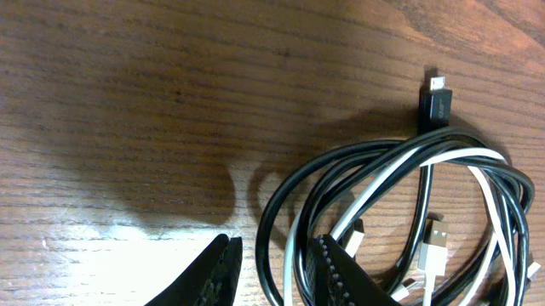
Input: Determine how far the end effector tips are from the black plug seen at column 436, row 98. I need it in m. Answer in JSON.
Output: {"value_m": 0.089}
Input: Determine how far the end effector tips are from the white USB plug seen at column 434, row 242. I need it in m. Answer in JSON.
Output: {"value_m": 0.092}
